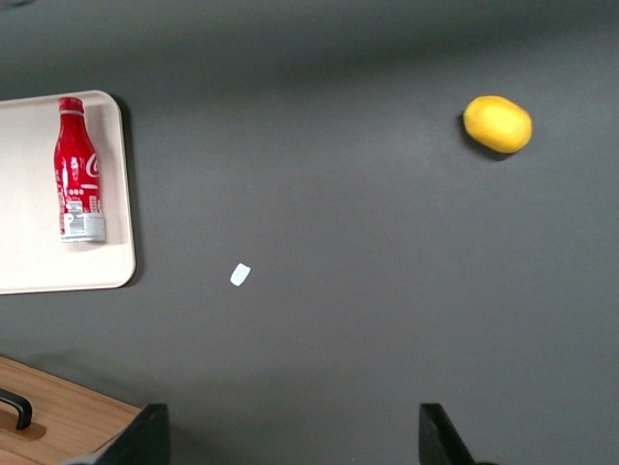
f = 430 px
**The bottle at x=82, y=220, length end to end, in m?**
0.182 m

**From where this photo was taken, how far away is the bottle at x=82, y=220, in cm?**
54.8 cm

